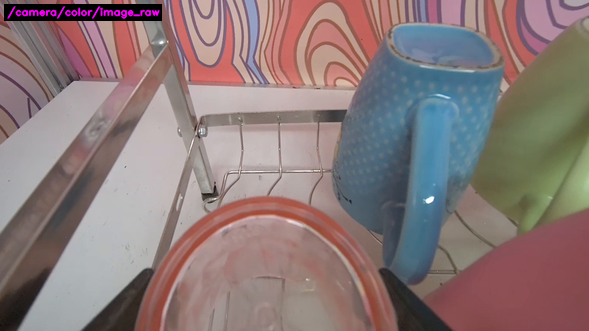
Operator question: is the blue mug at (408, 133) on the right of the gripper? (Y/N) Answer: Y
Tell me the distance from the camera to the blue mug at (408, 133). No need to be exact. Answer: about 5 inches
